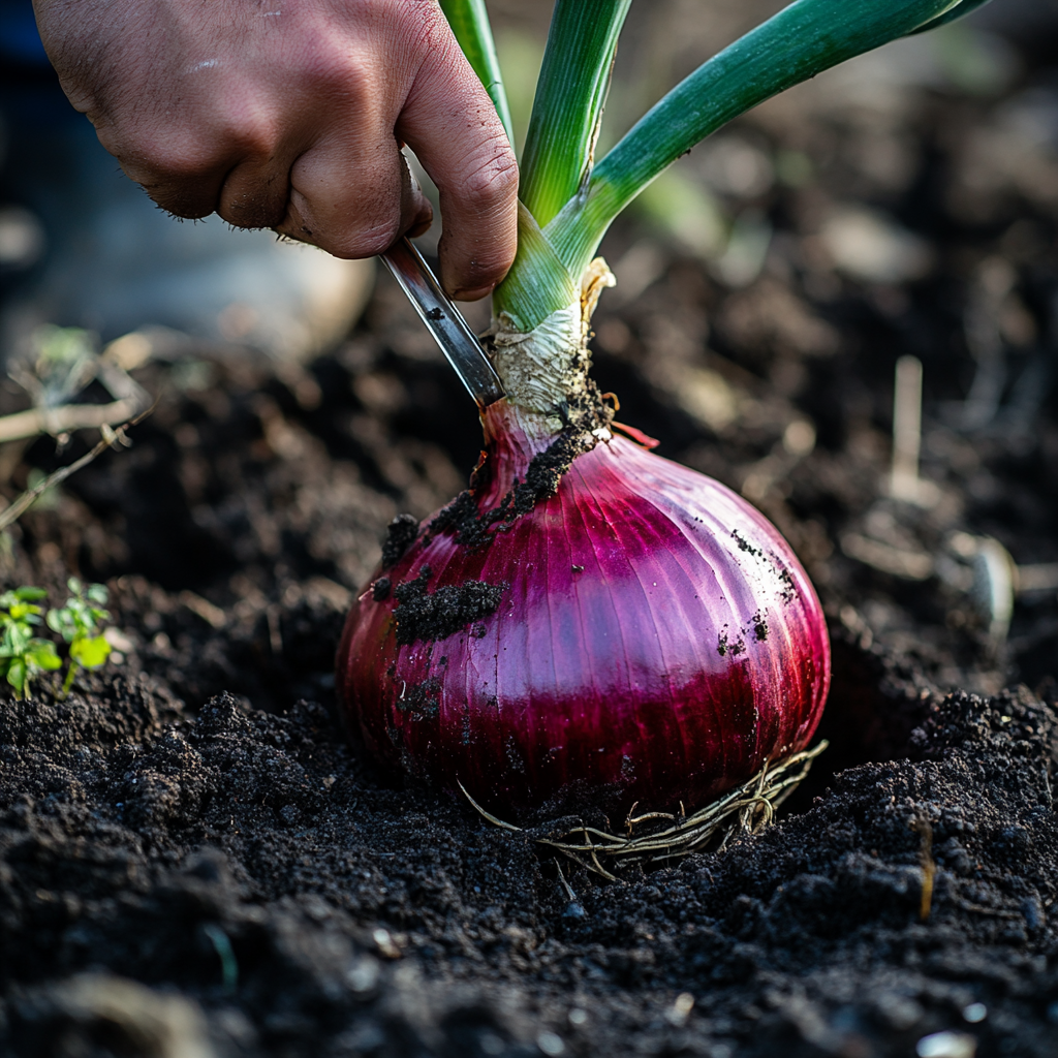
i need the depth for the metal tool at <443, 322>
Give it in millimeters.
301mm.

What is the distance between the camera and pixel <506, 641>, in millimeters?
Looks like 282mm.

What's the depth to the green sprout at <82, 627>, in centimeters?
31.3cm.

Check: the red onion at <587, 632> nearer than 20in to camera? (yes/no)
Yes

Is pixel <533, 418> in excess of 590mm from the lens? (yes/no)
No

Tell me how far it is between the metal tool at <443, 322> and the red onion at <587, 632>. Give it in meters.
Roughly 0.072m in a straight line.

